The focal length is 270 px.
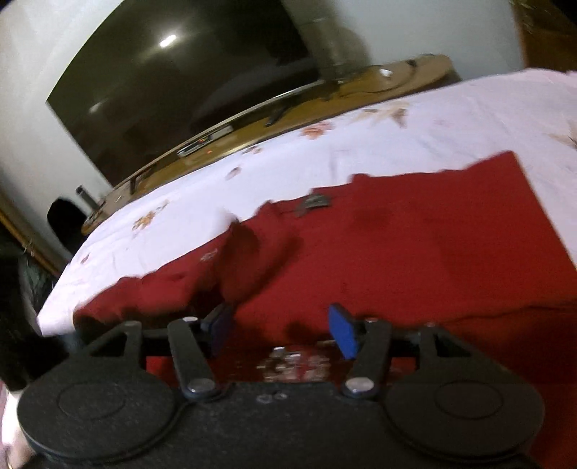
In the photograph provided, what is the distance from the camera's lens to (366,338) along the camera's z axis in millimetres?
81

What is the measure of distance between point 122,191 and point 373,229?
1540 mm

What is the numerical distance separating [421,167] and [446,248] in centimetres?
14.1

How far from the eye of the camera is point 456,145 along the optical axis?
264mm

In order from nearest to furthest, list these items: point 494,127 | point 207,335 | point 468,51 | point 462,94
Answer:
point 207,335
point 494,127
point 462,94
point 468,51

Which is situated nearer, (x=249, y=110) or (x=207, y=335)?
(x=207, y=335)

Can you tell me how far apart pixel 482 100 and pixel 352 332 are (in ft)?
1.473

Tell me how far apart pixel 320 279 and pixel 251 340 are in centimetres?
7.2

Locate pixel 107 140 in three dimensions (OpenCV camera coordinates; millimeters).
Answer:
(-822, -496, 1012)

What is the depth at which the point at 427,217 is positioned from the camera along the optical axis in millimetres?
193

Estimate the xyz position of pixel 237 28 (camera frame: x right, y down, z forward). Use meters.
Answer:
(-0.138, -0.695, 0.652)

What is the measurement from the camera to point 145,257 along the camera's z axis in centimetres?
42.1

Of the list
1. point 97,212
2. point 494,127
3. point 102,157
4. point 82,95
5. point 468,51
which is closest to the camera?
point 494,127

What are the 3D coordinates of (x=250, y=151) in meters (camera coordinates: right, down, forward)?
(-0.061, -0.184, 0.509)

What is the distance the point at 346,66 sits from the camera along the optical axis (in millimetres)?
842

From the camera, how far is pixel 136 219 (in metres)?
0.560

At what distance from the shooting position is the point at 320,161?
37.1cm

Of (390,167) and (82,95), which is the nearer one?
(390,167)

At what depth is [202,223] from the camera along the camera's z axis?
40.2 centimetres

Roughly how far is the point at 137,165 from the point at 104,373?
4.297ft

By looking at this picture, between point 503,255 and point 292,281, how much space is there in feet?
0.550

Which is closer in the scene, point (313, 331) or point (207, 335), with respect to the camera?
point (207, 335)

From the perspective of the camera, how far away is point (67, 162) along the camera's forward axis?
57.08 inches
